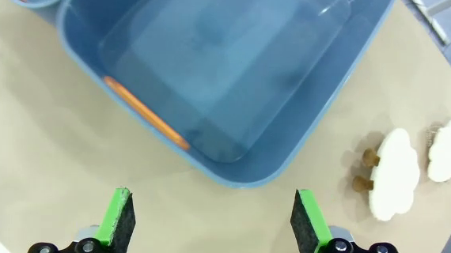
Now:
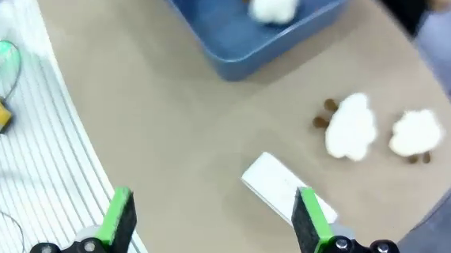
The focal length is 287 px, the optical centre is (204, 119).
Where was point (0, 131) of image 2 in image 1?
out of view
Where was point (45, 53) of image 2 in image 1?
out of view
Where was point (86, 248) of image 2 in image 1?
on the gripper
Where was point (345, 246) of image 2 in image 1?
on the gripper
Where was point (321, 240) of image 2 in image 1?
on the gripper
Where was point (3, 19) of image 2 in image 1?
out of view
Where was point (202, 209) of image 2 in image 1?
out of view
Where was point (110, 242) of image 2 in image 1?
on the gripper
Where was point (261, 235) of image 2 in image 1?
out of view
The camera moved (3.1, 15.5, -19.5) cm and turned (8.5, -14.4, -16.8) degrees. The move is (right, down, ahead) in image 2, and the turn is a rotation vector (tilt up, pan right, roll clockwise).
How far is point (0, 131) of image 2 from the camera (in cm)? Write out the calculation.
Same point in image 1: out of view, so can't triangulate
Estimated depth ≈ 66.8 cm
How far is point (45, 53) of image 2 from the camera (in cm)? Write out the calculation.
Same point in image 1: out of view, so can't triangulate
Estimated depth ≈ 70.0 cm
